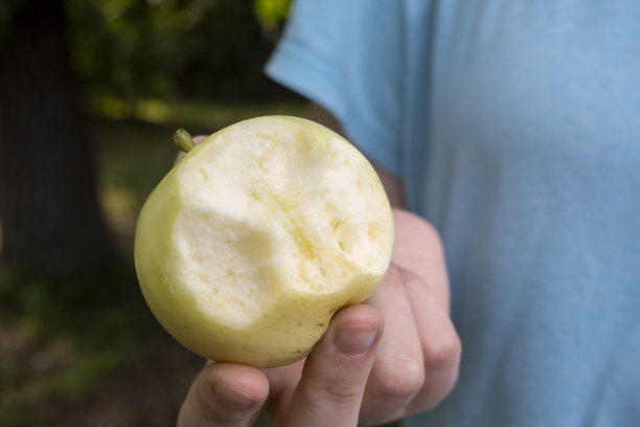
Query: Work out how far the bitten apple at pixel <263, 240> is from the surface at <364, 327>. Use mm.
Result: 36 millimetres or so.
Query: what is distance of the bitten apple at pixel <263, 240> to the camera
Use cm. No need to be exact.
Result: 23 centimetres.
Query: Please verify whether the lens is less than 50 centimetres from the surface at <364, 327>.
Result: Yes.
